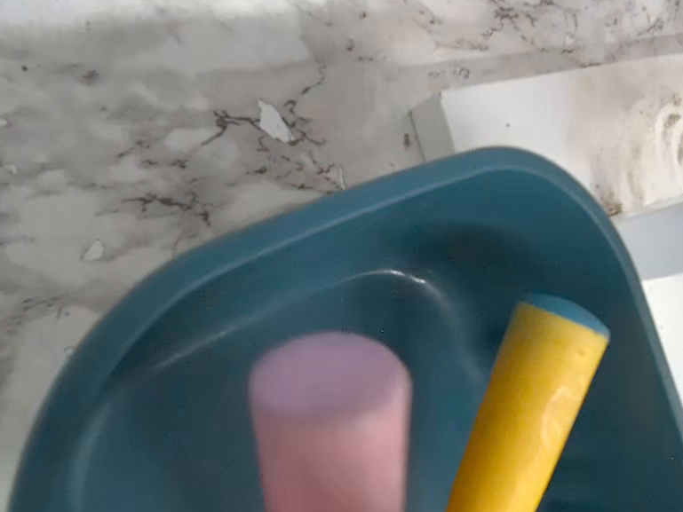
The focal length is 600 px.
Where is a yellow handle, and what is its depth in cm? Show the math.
Location: (554, 339)
Edge pixels: (457, 475), (536, 508)
Span in the image = sqrt((536 - 457)^2 + (508 - 475)^2) = 86 px
True span: about 2.0 cm
Depth = focal length * true span / span in the image = 600 * 2.0 / 86 = 14.0 cm
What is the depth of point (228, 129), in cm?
17.8
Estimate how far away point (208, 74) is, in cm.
17.6
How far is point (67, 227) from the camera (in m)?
0.149
